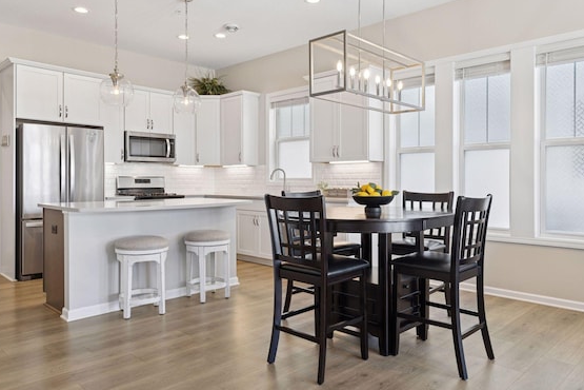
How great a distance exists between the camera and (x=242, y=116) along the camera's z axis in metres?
6.74

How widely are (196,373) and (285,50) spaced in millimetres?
4938

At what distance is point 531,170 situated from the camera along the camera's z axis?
4.28 m

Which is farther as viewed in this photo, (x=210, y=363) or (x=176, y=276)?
(x=176, y=276)

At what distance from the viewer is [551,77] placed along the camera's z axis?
13.9ft

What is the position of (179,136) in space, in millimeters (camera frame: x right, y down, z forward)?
(-1710, -888, 6902)

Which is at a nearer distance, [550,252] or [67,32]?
[550,252]

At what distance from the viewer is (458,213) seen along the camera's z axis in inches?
104

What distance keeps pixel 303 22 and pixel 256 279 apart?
10.0 feet

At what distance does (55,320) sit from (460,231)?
3130 millimetres

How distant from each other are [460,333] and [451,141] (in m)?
2.65

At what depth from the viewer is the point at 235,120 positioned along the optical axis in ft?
22.5

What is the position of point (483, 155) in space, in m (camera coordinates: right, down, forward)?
(1.97, -0.41, 4.72)

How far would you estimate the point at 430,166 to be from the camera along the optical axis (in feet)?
16.8

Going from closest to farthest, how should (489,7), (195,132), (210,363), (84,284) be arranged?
(210,363) → (84,284) → (489,7) → (195,132)

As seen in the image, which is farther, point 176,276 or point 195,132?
point 195,132

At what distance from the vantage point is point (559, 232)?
13.9ft

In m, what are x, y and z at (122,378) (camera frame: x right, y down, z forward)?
(-0.96, 1.03, 2.59)

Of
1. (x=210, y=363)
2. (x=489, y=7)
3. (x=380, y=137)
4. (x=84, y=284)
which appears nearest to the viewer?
(x=210, y=363)

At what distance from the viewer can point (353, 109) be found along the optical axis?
5354 millimetres

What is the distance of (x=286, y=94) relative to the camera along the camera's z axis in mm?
6438

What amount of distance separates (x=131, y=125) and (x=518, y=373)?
17.7 ft

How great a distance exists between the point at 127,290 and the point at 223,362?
129cm
